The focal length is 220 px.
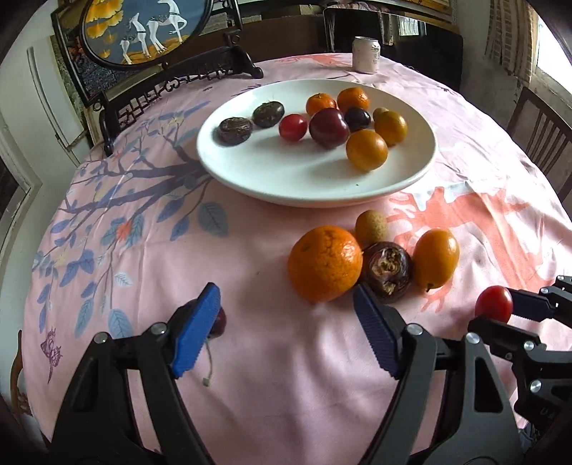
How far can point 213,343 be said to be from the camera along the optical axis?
4.86 inches

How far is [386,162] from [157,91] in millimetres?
498

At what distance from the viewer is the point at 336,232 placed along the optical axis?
0.396 feet

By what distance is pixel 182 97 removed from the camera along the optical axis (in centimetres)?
41.3

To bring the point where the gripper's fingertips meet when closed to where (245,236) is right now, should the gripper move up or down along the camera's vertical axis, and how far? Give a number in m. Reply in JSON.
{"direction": "up", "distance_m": 0.028}

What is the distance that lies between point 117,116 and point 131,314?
45.7 centimetres

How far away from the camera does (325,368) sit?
0.356 feet

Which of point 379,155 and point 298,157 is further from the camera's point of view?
point 298,157

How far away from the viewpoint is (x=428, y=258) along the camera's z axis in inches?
4.48

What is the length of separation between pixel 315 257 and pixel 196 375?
0.358ft

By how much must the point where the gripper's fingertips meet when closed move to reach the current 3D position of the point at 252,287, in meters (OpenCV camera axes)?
(-0.023, 0.006, 0.014)

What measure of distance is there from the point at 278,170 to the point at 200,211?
8.1 cm

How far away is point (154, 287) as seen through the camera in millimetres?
149

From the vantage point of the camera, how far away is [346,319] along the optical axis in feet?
0.411

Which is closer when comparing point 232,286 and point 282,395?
point 282,395

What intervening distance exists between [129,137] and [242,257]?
15.88 inches

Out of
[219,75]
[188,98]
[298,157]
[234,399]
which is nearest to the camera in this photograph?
[234,399]

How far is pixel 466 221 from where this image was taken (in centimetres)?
15.0

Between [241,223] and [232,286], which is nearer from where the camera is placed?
[232,286]

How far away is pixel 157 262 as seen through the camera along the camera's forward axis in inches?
6.40

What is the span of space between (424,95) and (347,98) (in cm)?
22.4

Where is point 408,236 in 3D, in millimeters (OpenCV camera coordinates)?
(95, 8, 151)

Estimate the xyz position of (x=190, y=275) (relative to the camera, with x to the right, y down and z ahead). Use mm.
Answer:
(-73, 37, 154)

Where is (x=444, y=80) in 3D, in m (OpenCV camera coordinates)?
(1.044, -0.970, 0.917)

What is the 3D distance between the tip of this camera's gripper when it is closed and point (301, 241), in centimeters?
2.8

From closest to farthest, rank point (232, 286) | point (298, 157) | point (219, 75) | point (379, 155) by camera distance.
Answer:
point (232, 286) < point (379, 155) < point (298, 157) < point (219, 75)

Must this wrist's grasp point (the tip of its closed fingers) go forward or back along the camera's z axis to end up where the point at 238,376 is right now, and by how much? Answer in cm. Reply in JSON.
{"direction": "back", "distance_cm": 2.0}
